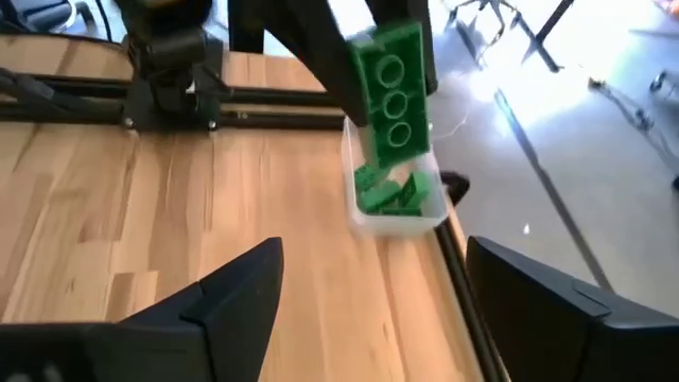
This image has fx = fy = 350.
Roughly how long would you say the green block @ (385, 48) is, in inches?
About 2.5 inches.
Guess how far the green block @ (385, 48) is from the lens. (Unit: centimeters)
Its depth is about 15.2 centimeters.
